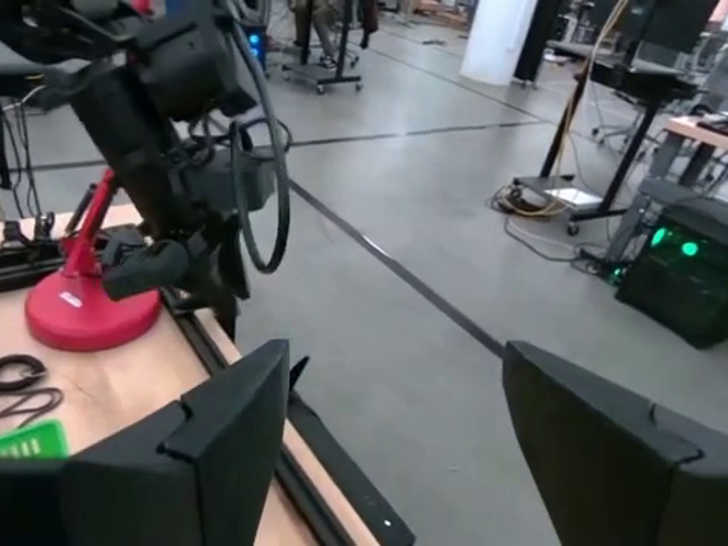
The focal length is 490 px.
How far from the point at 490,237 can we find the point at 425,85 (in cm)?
332.7

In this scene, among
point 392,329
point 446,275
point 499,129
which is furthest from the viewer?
point 499,129

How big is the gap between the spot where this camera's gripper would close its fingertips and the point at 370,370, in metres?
1.78

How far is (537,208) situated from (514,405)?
3486 millimetres

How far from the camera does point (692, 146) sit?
9.047ft

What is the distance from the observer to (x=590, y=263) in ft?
9.56

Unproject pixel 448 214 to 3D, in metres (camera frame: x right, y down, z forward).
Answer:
(0.527, -0.367, 3.123)

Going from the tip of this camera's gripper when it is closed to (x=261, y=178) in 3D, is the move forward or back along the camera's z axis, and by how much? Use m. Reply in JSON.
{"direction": "forward", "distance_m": 0.263}

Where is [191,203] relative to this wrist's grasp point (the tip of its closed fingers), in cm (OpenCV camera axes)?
(-13.7, -7.1, 25.6)

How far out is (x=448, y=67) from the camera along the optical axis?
20.659 ft

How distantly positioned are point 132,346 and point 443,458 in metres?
1.25

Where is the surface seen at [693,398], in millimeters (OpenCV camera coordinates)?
(1376, 523, 2076)

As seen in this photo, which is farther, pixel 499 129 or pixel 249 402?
pixel 499 129

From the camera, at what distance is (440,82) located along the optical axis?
5905 mm

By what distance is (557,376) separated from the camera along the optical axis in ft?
0.28

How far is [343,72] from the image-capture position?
5171 millimetres

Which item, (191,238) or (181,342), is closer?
(191,238)

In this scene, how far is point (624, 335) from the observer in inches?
93.44

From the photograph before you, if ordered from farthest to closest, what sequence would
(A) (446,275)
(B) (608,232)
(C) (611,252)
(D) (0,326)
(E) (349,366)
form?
(B) (608,232) > (C) (611,252) > (A) (446,275) > (E) (349,366) > (D) (0,326)

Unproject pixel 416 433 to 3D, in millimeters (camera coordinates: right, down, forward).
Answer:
(173, 535, 1647)

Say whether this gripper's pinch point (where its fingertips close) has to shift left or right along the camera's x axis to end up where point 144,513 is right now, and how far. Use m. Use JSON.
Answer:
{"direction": "left", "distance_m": 0.029}

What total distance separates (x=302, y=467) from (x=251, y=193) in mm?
262

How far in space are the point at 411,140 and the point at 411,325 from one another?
97.22 inches

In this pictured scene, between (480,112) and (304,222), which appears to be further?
(480,112)

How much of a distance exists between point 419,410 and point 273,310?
2.379 feet

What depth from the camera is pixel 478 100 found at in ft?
18.16

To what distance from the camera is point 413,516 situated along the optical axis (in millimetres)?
1392
